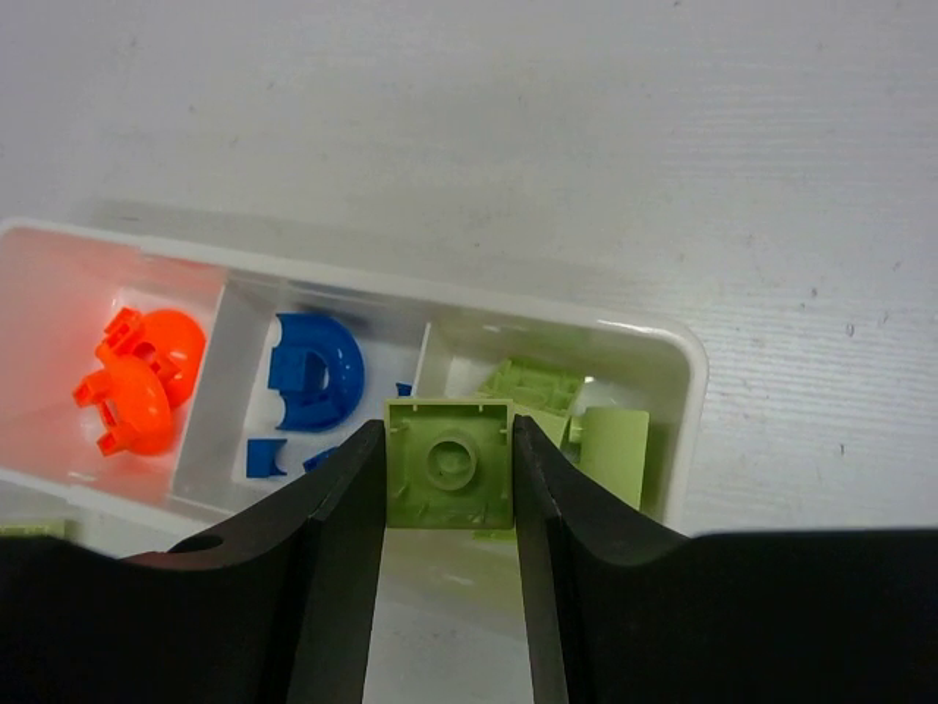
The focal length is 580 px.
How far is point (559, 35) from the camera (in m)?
0.258
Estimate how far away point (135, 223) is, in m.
0.290
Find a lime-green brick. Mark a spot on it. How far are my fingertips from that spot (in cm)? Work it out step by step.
Where the fingertips would meet: at (451, 431), depth ≈ 14.9 cm
Lime-green brick: at (447, 446), depth ≈ 14.4 cm
Ahead = object depth − fingertip depth = 14.4 − 14.9 = -0.5 cm
Right of the fingertips ≈ -0.1 cm
Down from the fingertips ≈ 0.3 cm
Straight-line distance = √(ahead² + right² + down²) = √((-0.5)² + (-0.1)² + 0.3²) = 0.6 cm
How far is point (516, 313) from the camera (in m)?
0.178
